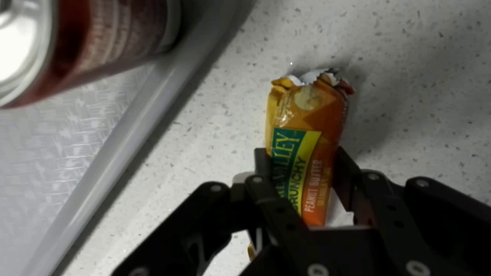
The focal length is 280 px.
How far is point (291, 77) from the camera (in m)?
0.142
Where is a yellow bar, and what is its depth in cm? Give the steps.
Position in the image: (307, 111)
Edge pixels: (264, 135), (335, 150)
Span in the image = √((335 - 264)² + (150 - 135)²) = 73 px
Actual span ≈ 3.8 cm
Distance from the camera = focal length × actual span / span in the image = 280 × 3.8 / 73 = 14.6 cm
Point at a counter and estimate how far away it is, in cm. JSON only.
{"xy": [414, 96], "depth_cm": 16.6}
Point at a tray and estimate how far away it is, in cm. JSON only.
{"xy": [111, 164], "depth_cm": 16.9}
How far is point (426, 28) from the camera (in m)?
0.152
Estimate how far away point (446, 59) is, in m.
0.158
